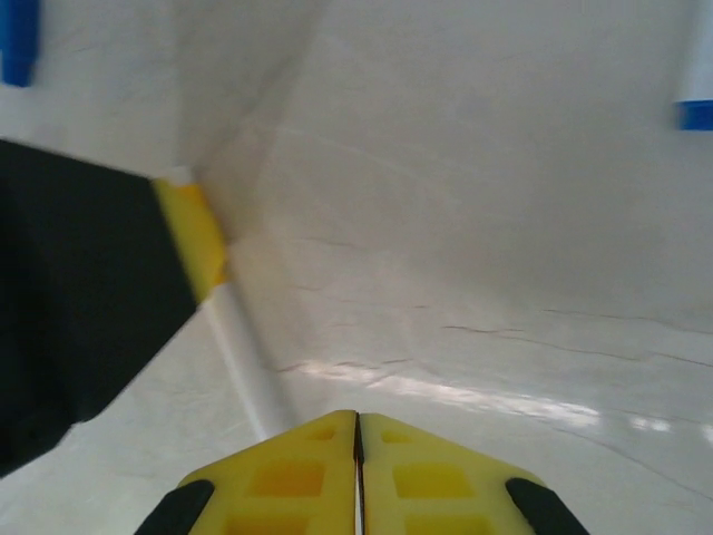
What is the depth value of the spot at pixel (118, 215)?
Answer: Roughly 10.2 cm from the viewpoint.
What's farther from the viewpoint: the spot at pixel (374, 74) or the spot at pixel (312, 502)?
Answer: It's the spot at pixel (374, 74).
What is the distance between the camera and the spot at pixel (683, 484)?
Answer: Approximately 11.2 cm.
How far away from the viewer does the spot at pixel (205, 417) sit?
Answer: 18.1 cm, roughly.
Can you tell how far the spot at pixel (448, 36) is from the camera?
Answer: It's roughly 10.6 cm from the lens.
